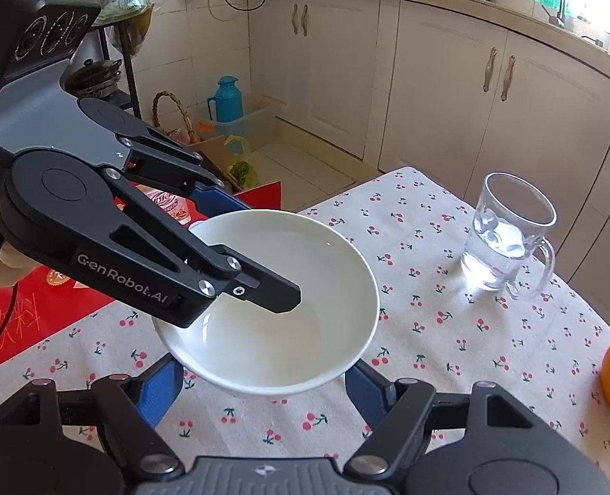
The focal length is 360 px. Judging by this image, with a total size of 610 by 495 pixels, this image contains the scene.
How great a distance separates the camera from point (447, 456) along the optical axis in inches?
2.13

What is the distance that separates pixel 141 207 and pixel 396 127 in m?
1.240

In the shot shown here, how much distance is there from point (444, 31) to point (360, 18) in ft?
1.097

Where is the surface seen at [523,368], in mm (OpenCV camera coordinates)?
(202, 103, 265)

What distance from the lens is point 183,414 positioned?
222 mm

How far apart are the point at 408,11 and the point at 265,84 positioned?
2.985 ft

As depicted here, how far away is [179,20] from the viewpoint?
1.284 m

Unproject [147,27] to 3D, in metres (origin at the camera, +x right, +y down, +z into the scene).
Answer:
(-0.493, -0.750, 0.934)

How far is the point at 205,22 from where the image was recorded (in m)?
1.362

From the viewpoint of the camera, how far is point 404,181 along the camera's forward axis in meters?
0.462

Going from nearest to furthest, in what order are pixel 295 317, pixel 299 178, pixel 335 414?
pixel 295 317 → pixel 335 414 → pixel 299 178

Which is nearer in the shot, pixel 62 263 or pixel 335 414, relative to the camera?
pixel 62 263

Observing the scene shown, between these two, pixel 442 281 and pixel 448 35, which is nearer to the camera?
pixel 442 281

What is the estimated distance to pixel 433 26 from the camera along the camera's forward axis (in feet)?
2.948

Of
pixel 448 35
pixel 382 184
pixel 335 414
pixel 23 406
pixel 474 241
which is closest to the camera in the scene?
pixel 23 406

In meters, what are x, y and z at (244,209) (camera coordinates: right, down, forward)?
(-0.031, -0.020, 0.182)

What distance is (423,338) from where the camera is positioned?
284 mm

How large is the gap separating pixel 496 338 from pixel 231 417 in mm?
242

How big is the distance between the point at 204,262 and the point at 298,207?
48.37 inches

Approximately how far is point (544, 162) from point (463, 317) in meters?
0.826

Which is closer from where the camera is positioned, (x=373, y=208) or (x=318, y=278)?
(x=318, y=278)

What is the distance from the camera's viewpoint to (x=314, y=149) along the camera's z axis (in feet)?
5.235

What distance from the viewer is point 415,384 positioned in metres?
0.094
